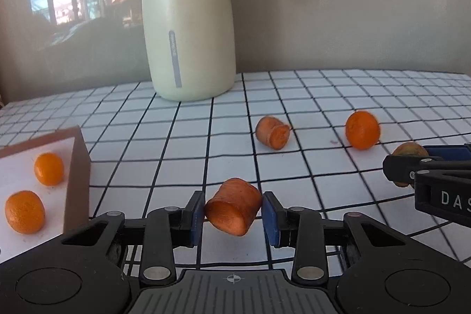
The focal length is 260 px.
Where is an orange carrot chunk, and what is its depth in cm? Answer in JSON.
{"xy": [231, 211], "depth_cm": 13.1}
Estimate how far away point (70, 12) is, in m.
0.42
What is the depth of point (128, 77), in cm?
49.9
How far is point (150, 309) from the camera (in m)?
0.05
